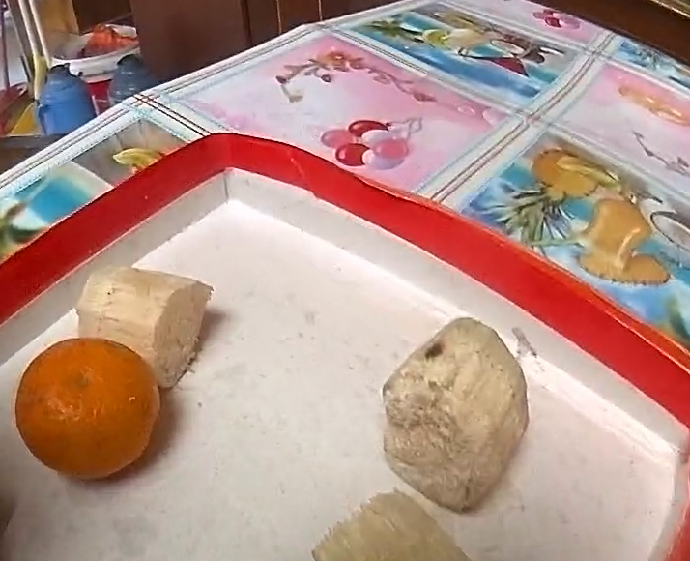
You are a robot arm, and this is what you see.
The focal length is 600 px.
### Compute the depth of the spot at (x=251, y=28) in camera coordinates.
About 130.9 cm.

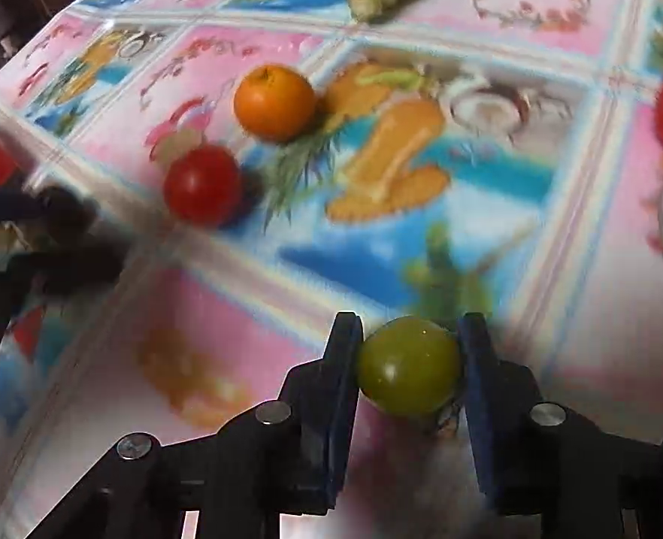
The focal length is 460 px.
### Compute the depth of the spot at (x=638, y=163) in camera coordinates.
About 13.6 cm.

